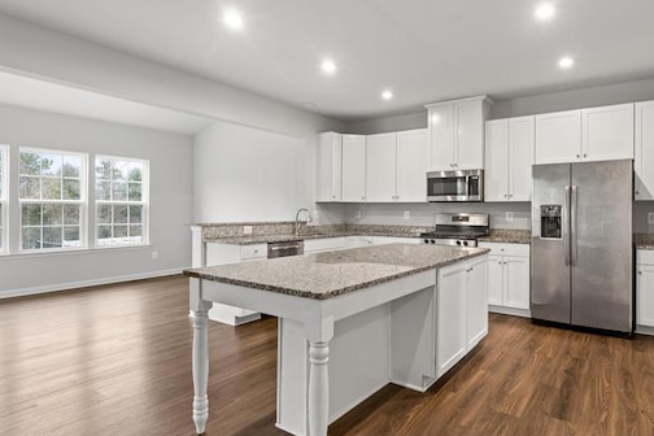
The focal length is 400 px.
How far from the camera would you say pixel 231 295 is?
2083 mm

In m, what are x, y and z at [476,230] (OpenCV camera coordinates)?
(2.01, 0.16, 5.25)

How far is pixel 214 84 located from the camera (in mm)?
4529

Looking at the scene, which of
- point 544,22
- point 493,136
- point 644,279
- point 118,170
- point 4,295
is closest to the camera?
point 544,22

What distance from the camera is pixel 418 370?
270 centimetres

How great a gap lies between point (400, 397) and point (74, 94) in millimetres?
5952

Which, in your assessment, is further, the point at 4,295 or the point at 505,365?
the point at 4,295

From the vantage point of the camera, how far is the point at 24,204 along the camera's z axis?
6117mm

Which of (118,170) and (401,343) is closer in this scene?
(401,343)

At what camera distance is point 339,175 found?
6.13 m

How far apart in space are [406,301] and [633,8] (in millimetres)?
2615

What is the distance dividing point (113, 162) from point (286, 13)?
5.43 metres

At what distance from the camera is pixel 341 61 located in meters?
3.90

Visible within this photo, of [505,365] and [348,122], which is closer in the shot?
[505,365]

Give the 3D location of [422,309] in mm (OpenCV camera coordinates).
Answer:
(648, 616, 2683)

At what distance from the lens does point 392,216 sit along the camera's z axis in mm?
6211

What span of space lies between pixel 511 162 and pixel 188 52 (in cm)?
372

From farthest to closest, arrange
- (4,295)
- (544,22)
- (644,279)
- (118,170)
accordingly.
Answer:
(118,170), (4,295), (644,279), (544,22)

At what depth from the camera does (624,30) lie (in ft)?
9.94

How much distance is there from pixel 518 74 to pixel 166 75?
142 inches

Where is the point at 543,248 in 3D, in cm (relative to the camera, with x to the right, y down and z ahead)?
(231, 33, 416)

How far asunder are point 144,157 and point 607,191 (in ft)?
23.5

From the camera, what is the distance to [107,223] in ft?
23.2
